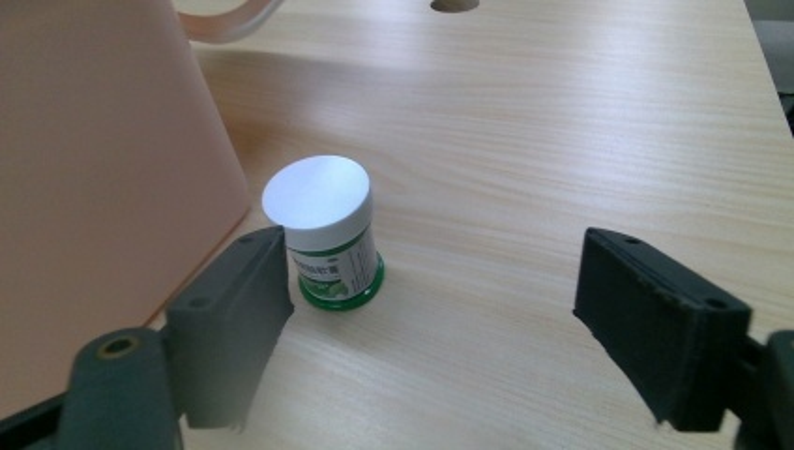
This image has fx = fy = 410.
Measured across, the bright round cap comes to 37 mm.
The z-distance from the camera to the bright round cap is 147 mm.
